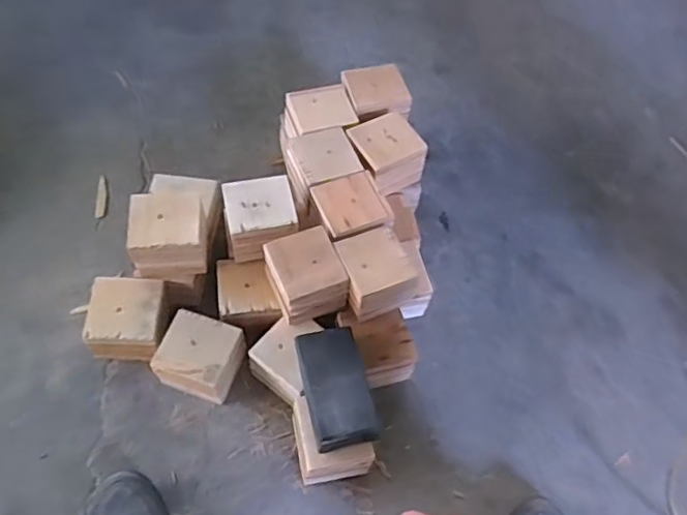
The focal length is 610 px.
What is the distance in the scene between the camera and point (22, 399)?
830 millimetres

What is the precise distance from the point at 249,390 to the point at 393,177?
15.15 inches

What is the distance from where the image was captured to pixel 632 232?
1039 millimetres

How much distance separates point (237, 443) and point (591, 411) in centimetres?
49.9

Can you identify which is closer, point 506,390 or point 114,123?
point 506,390

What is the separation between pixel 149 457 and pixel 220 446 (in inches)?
3.71

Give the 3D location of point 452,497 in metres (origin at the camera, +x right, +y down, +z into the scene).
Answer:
(0.144, 0.317, 0.802)

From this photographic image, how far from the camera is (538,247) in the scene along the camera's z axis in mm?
1005

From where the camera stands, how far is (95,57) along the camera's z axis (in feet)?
3.936

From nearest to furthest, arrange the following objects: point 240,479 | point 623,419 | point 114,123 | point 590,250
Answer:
point 240,479 < point 623,419 < point 590,250 < point 114,123

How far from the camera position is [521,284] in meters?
0.973

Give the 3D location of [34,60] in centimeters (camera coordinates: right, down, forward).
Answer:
(-59.1, -37.7, 116.2)

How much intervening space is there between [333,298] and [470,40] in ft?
2.506

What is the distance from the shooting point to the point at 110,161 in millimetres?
1073

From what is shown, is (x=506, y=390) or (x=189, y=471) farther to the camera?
(x=506, y=390)

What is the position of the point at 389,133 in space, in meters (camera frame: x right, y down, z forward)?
(0.069, -0.186, 0.914)

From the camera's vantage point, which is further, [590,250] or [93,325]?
[590,250]

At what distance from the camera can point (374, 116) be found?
37.25 inches

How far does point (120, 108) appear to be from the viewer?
1.147 m

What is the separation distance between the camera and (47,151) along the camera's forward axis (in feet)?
3.515

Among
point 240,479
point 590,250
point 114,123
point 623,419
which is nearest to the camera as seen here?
point 240,479

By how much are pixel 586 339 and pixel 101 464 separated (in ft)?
2.342

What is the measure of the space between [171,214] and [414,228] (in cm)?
35.5
